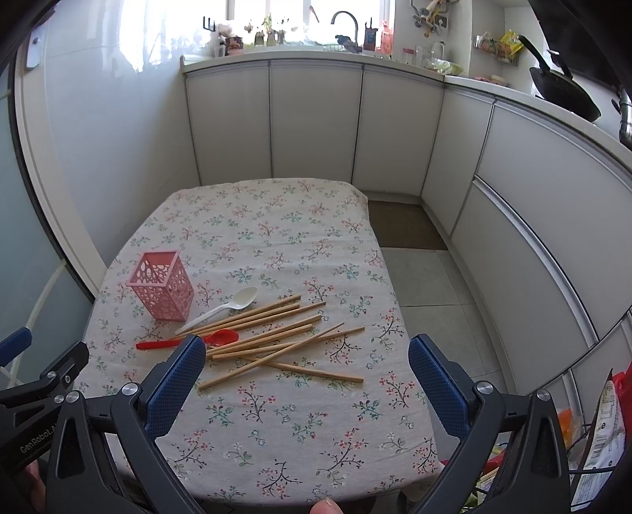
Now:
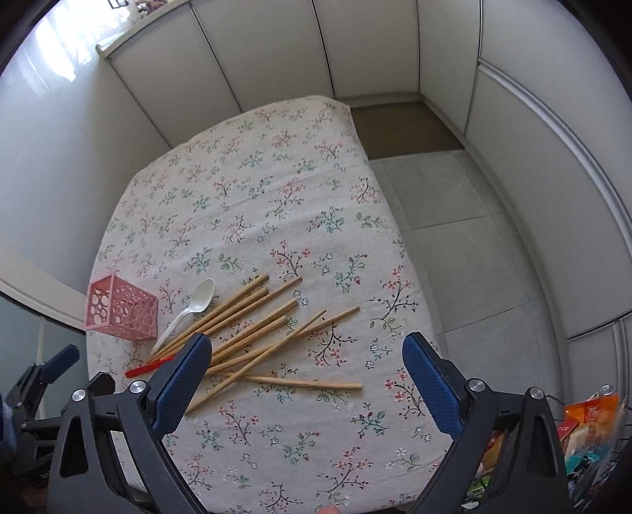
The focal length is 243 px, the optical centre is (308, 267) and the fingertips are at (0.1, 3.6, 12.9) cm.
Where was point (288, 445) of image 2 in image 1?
[298, 423]
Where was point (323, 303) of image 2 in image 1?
[339, 321]
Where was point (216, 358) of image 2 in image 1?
[245, 345]
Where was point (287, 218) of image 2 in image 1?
[318, 263]
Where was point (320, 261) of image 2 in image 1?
[340, 295]
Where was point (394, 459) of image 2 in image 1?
[385, 441]
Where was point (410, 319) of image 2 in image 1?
[399, 340]
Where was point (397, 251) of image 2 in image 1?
[392, 299]
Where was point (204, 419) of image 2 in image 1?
[219, 395]
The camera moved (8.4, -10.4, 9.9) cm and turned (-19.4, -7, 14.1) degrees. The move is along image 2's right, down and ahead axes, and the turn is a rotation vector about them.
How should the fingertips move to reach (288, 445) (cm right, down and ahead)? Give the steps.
In image 1: (298, 423)
Lens distortion: too large to triangulate
Depth by eye: about 22.0 cm
Right of the camera: about -2.3 cm
Down from the camera: about 20.1 cm
From the fingertips = (right, down, depth) - fingertips = (-2.3, 20.1, 22.0) - (0.1, 3.6, 12.9) = (-2.4, 16.5, 9.1) cm
Between the fingers? no
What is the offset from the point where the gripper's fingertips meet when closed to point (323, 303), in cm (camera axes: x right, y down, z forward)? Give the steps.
In image 1: (339, 321)
Lens distortion: small
With the camera's turn undone = (339, 321) rotated by (19.4, 7, -14.1) degrees = (372, 226)
Disparity in y = 226 - 303 = -77 px
Pixels from centre = 226 - 267 = -41 px
Depth = (focal length * move down - pixels from centre * move ahead) / disparity = (243 * (-10.4) - (-41) * 9.9) / (-77) = (-2527.2 - (-405.9)) / (-77) = -2121.3 / (-77) = 27.5 cm
Right of the camera: about 1.6 cm
Down from the camera: about 4.2 cm
From the fingertips = (right, down, depth) - fingertips = (1.6, 4.2, 27.5) - (0.1, 3.6, 12.9) = (1.5, 0.6, 14.6) cm
Between the fingers? no
